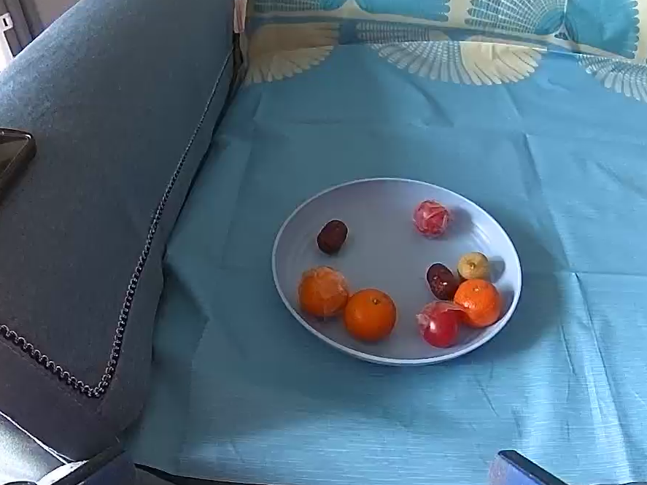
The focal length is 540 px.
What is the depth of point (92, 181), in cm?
35.2
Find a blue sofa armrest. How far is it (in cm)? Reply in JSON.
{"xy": [21, 377], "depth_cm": 26.5}
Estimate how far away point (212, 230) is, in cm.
47.5
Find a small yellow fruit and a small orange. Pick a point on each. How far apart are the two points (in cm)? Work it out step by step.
Small yellow fruit: at (475, 265), depth ~ 41.5 cm
Small orange: at (369, 314), depth ~ 38.4 cm
Gap across the image ~ 9.6 cm
Depth gap = 41.5 - 38.4 = 3.1 cm
Total distance = sqrt(gap across the image**2 + depth gap**2) = sqrt(9.6**2 + 3.1**2) = 10.1 cm
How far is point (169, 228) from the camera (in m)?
0.463
